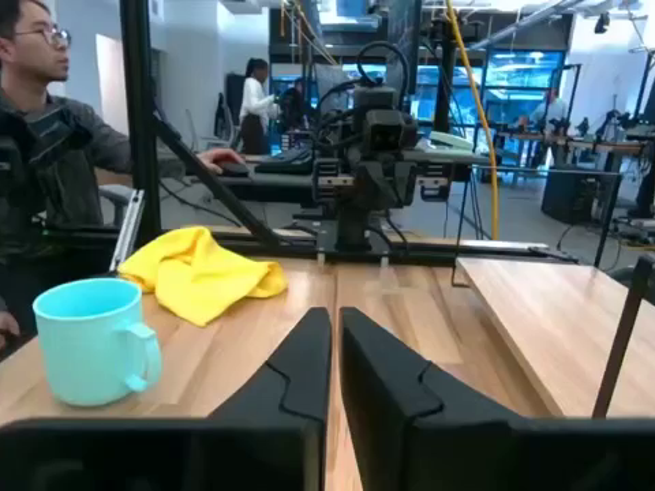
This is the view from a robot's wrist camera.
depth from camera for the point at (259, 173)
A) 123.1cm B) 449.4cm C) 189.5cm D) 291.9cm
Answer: A) 123.1cm
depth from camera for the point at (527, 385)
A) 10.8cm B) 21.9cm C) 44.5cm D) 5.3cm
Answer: C) 44.5cm
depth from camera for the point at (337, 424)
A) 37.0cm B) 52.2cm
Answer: A) 37.0cm
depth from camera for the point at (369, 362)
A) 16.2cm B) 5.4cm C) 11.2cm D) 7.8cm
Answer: D) 7.8cm
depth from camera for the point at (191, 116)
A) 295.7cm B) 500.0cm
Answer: B) 500.0cm
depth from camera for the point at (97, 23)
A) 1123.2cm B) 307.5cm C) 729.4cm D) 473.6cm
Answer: D) 473.6cm
